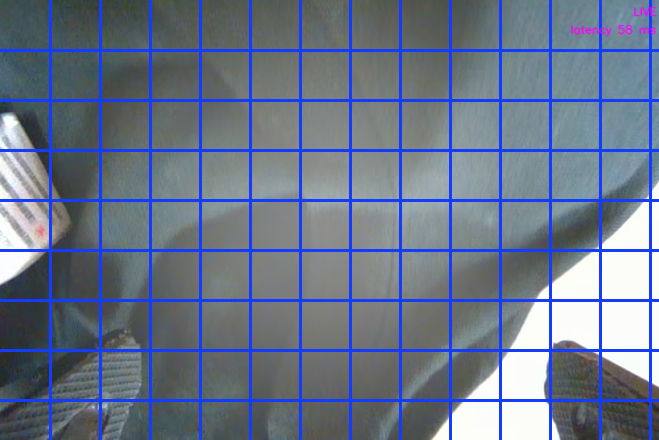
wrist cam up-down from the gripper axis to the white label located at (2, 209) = 3.2 centimeters up
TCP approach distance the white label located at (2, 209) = 0.8 centimeters
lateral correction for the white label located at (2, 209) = left
